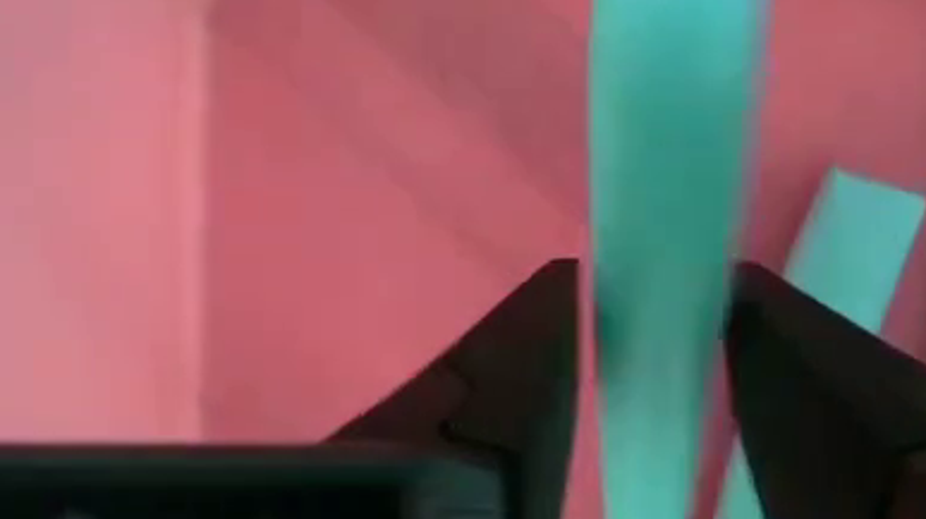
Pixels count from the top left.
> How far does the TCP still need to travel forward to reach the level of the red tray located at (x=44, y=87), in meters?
Measured along the approach axis, the fingertips are short of the red tray located at (x=44, y=87) by 0.053 meters.
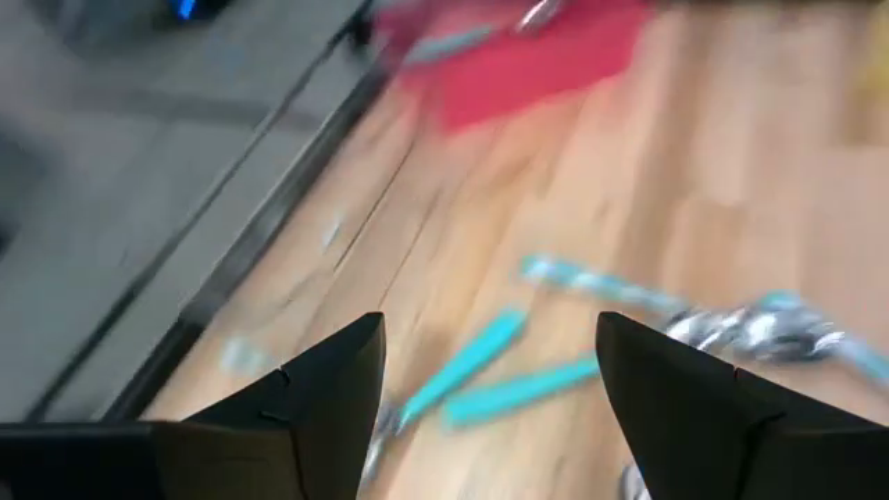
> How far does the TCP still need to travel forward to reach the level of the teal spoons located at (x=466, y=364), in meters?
Measured along the approach axis, the fingertips are short of the teal spoons located at (x=466, y=364) by 0.177 meters.
